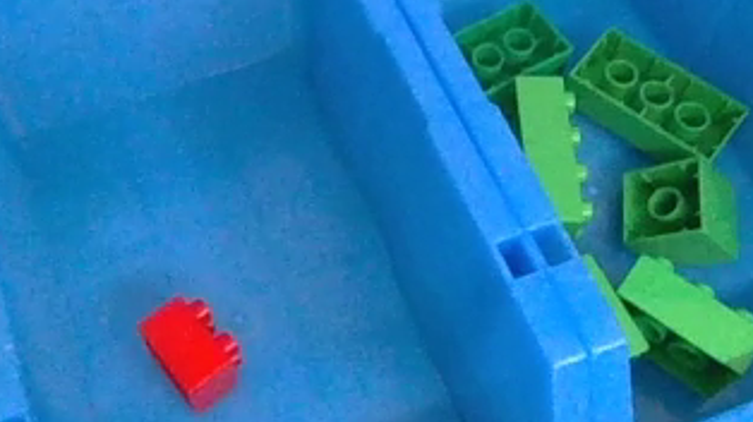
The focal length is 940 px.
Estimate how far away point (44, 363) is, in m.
0.29
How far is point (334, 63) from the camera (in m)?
0.36
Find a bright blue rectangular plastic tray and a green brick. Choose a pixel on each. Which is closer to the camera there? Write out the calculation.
Bright blue rectangular plastic tray: pixel (197, 87), depth: about 41.7 cm
Green brick: pixel (677, 205), depth: about 36.1 cm
Comparison: 36.1 < 41.7
Closer: green brick
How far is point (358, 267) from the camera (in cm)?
37.3
